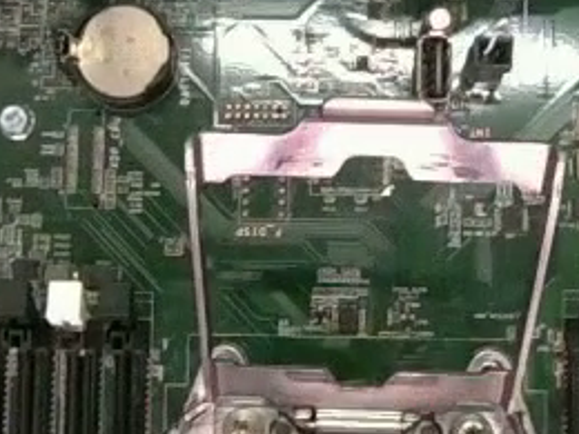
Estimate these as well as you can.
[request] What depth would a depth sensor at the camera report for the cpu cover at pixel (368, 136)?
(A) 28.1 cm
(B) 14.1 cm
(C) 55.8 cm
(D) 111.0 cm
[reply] B
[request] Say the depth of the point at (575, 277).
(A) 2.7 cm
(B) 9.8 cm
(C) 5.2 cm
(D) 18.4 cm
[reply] D
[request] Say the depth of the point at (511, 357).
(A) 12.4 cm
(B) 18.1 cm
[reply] B
